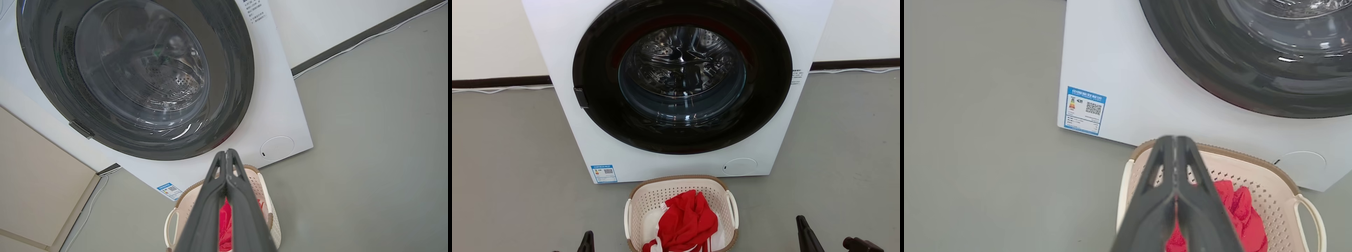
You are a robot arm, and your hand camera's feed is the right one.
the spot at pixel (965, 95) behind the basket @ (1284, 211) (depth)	190 millimetres.
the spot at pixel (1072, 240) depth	548 millimetres.
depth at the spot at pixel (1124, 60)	499 millimetres.
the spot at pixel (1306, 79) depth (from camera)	444 millimetres.
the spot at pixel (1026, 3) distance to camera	961 millimetres.
